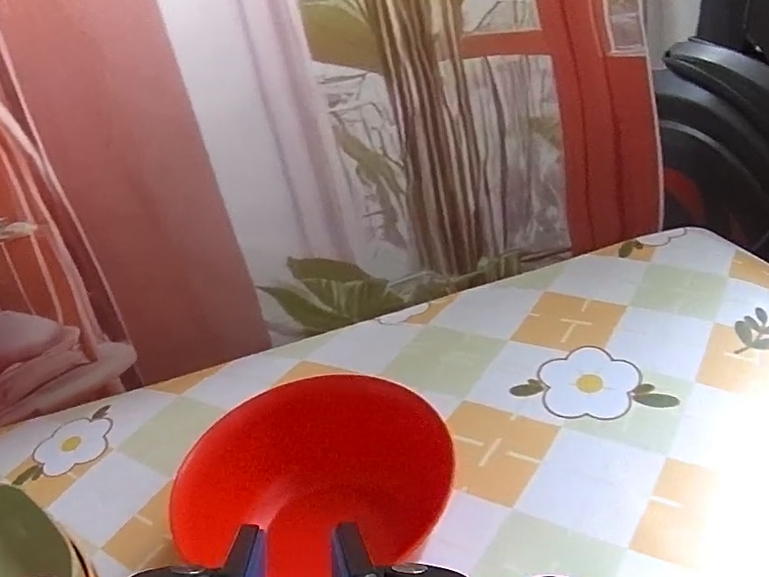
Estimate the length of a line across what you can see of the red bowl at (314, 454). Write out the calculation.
True size: about 11.6 cm
Edge pixels: (185, 559), (438, 416)
Size in pixels = sqrt((438 - 185)^2 + (559 - 416)^2) = 291 px
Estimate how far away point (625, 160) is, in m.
0.510
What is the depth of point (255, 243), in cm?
51.1
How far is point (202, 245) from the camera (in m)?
0.503
